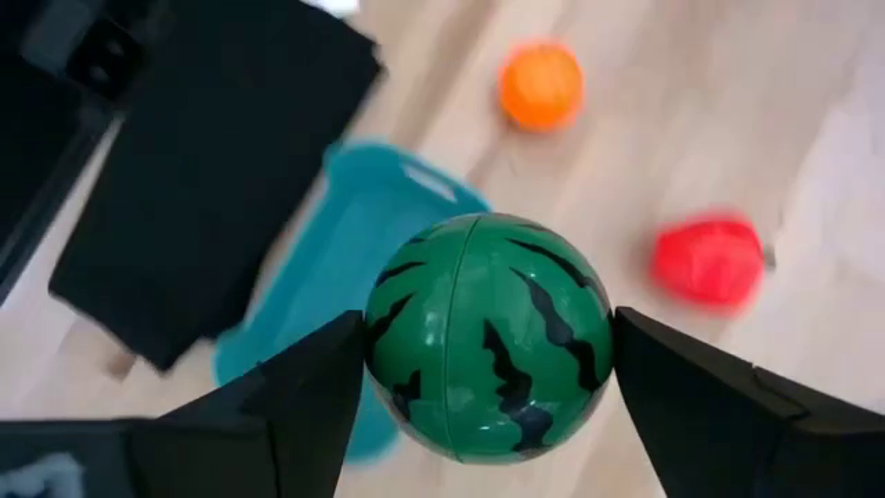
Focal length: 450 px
If depth keying removed only the more distant of the orange ball seen at (542, 78) and the green ball seen at (490, 336), would the green ball seen at (490, 336) disappear from the picture? Format: JSON -> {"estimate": "no"}
A rope from the camera is just long enough to reach the green ball seen at (490, 336). Would it reach the orange ball seen at (542, 78) too? Format: JSON -> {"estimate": "no"}
